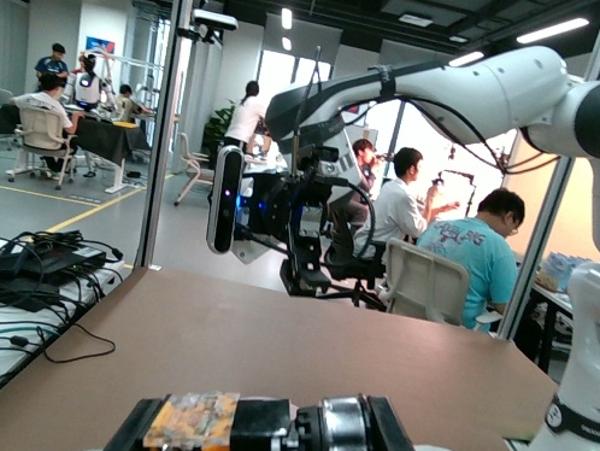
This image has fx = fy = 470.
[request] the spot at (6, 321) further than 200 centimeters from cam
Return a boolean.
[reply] false
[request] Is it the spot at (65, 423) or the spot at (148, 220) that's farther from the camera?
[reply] the spot at (148, 220)
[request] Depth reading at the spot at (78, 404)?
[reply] about 78.2 centimeters
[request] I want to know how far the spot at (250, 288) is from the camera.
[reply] about 153.3 centimeters
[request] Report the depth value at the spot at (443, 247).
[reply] about 254.2 centimeters
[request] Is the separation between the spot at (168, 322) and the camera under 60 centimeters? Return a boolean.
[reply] false
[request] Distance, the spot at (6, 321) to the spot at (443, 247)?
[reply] about 210.7 centimeters
